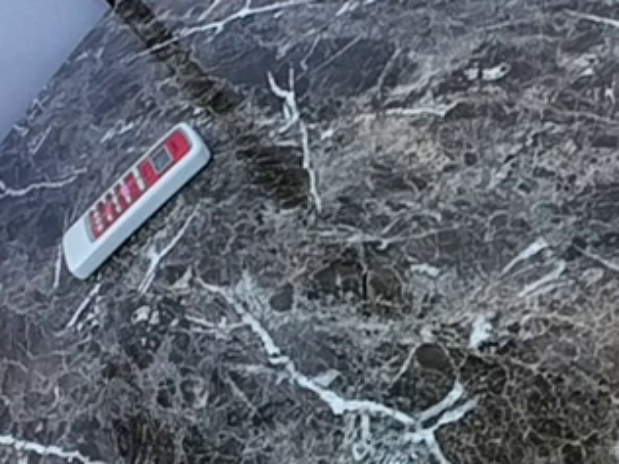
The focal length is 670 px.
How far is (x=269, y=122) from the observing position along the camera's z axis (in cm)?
45.8

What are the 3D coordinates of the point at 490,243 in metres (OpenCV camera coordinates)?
(0.082, 0.005, 0.297)

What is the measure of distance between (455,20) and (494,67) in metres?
0.066

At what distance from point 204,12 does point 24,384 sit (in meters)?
0.400

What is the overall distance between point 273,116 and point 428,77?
0.118m

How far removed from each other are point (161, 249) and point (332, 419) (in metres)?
0.199

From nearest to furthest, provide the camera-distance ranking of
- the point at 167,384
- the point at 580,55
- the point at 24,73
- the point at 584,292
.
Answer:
1. the point at 584,292
2. the point at 580,55
3. the point at 167,384
4. the point at 24,73

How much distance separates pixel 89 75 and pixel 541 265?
0.619m

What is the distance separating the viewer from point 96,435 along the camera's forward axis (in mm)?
370

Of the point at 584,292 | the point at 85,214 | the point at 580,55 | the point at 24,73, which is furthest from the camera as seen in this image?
the point at 24,73

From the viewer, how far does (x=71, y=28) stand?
0.886m

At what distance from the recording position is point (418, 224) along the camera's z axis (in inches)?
12.95

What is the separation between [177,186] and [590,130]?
0.279 m

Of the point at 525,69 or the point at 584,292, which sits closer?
the point at 584,292

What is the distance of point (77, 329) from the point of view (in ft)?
1.453

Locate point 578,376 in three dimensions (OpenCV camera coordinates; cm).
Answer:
(10.2, 5.6, 23.7)

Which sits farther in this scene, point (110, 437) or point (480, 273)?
point (110, 437)

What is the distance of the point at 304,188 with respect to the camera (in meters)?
0.394

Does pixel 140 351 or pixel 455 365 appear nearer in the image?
pixel 455 365

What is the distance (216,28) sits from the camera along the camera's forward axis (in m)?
0.610

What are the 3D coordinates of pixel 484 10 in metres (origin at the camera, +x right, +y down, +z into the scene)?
(0.110, -0.143, 0.404)

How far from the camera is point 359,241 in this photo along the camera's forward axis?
1.128 feet

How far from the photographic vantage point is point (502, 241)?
0.294 meters
